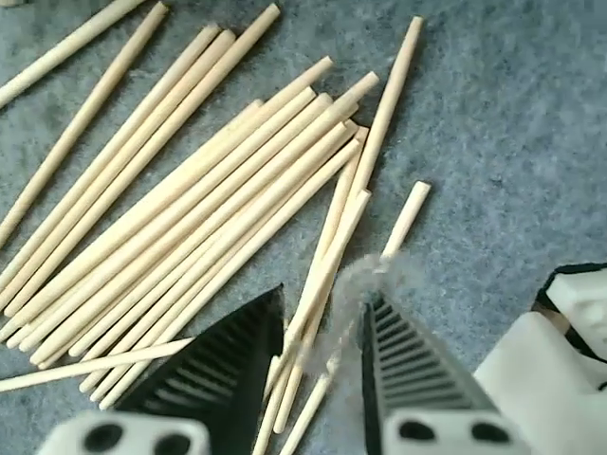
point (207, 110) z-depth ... 17.0 centimeters
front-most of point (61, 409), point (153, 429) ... point (153, 429)
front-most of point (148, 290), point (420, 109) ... point (420, 109)
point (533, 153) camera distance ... 15.3 centimeters
